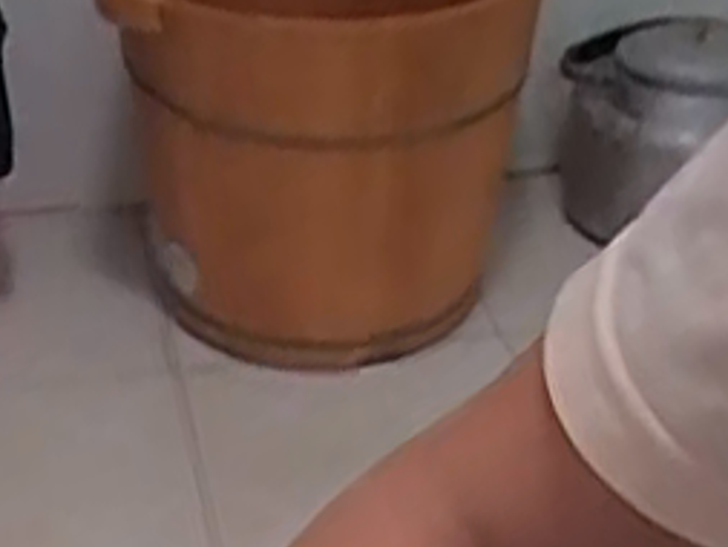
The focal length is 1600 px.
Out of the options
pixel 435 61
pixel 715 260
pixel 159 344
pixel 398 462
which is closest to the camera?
pixel 715 260

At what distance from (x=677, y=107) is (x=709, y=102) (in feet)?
0.111

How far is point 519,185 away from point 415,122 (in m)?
0.364

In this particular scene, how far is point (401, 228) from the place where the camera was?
1.382 meters

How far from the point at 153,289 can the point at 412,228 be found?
0.345 metres

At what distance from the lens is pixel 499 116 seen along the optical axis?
55.27 inches

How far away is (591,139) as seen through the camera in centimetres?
161.5

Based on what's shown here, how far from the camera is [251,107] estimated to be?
1.278 metres

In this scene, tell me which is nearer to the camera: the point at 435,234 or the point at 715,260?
the point at 715,260

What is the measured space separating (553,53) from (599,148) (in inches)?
5.99

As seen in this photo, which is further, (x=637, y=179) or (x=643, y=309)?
(x=637, y=179)

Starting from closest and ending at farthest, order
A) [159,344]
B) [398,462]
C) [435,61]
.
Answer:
[398,462]
[435,61]
[159,344]

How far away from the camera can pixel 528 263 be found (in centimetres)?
171.8

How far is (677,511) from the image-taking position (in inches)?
13.43

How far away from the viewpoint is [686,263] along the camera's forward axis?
0.333m

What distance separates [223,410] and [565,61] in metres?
0.528

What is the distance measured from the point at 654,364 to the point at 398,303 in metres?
1.101

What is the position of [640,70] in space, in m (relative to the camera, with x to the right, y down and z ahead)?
(0.255, -0.188, 1.530)

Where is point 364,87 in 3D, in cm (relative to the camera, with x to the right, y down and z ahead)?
(-0.1, -14.8, 129.7)

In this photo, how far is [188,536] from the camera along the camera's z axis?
1.306 meters

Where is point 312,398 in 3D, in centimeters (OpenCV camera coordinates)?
(-4.7, 11.3, 145.2)

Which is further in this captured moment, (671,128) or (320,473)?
(671,128)

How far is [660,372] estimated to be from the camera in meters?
0.333
